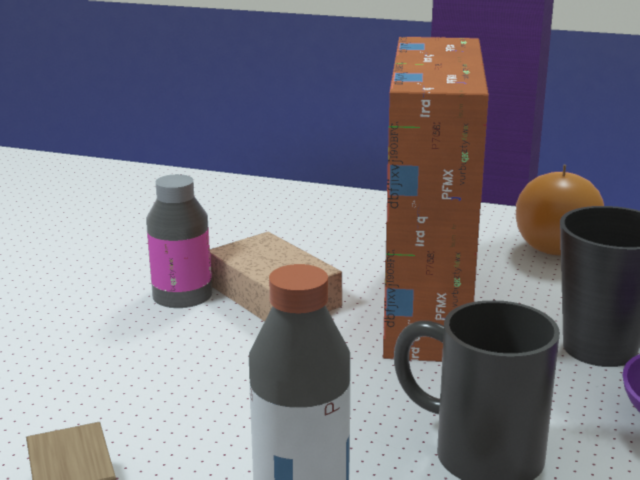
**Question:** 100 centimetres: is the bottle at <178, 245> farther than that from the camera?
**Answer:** no

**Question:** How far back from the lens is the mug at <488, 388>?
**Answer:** 54.7 centimetres

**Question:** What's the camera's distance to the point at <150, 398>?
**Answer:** 66.2 centimetres

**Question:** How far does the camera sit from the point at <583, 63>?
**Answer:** 410.6 centimetres

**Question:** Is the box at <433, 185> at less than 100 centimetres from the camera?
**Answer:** yes

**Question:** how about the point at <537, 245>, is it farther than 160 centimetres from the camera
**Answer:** no

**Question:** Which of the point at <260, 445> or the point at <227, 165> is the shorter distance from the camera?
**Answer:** the point at <260, 445>

